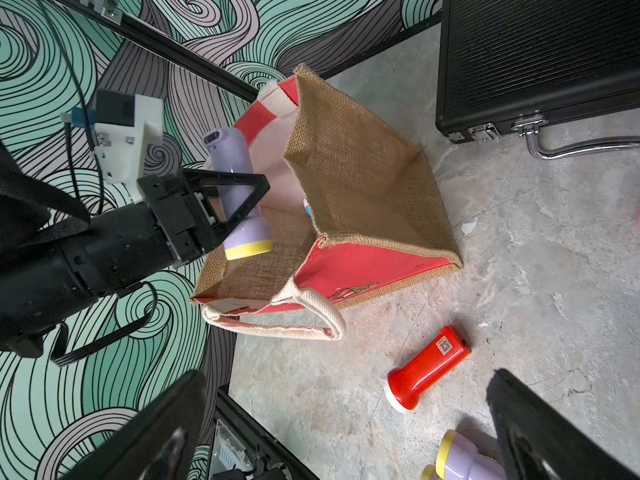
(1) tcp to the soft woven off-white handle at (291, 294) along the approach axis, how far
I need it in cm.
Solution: 12.7 centimeters or so.
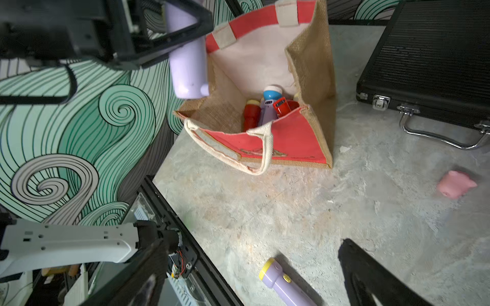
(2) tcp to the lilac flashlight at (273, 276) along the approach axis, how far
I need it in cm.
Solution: 13.4 centimeters or so.
